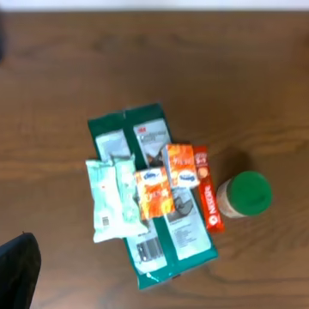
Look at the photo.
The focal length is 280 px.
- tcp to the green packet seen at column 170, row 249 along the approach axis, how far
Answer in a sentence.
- To be level with the green packet seen at column 170, row 249, the gripper must still advance 0.272 metres.
